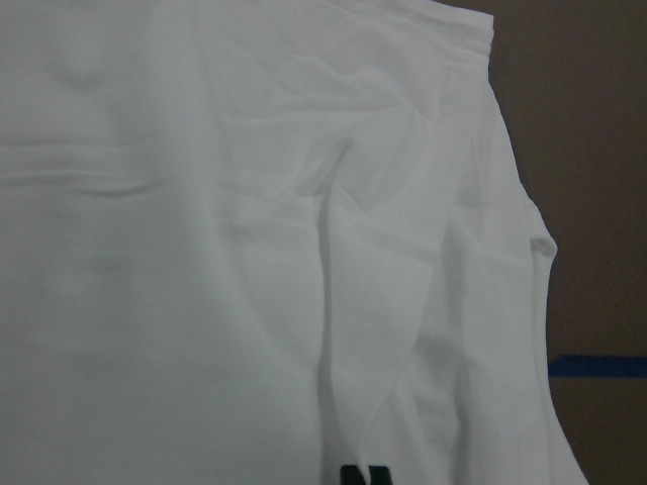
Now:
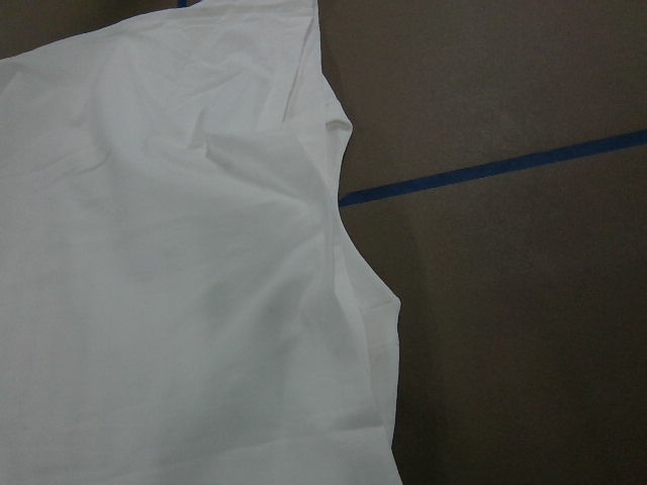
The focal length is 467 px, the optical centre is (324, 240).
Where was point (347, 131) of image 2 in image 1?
[549, 258]
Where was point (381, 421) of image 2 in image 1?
out of view
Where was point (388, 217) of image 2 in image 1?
[626, 418]
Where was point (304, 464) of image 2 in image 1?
out of view
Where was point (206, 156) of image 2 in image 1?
[329, 224]
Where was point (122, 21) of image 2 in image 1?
out of view
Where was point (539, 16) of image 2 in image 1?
out of view
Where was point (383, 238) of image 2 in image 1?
[625, 455]
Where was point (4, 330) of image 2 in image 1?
out of view
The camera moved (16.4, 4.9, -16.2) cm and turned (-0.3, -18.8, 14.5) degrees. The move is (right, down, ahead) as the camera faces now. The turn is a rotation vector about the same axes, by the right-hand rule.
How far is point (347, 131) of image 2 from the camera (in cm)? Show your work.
Match in image 1: (549, 258)
Lens distortion: small
With the camera's turn undone = (549, 258) rotated by (0.3, 18.8, -14.5) degrees = (777, 165)
Parallax in x = 777 - 347 = 430 px
Pixels from centre = 777 - 324 = 453 px
Depth = (focal length × move right - pixels from centre × move ahead) / parallax = (467 × 16.4 - 453 × (-16.2)) / 430 = (7658.8 - (-7338.6)) / 430 = 14997.4 / 430 = 34.9 cm
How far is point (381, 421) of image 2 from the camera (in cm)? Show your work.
Match in image 1: out of view, so can't triangulate
Depth by eye ≈ 25.3 cm
